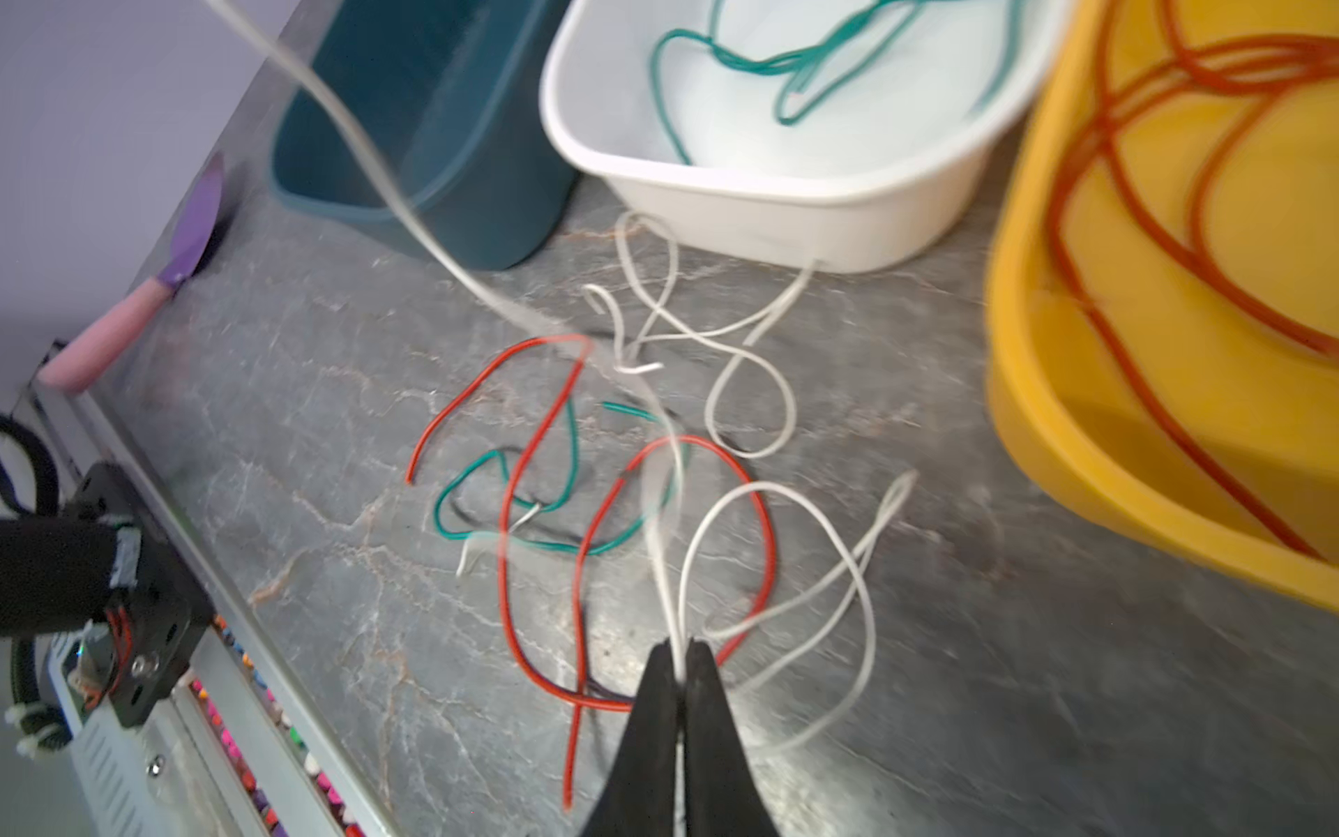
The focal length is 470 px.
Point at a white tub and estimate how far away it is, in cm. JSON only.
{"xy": [844, 190], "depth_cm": 12.1}
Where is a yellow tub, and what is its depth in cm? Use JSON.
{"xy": [1137, 489], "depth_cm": 8.4}
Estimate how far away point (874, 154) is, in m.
0.190
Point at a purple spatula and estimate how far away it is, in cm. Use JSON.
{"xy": [188, 234], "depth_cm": 40.2}
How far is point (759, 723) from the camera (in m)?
0.155
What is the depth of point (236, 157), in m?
0.429
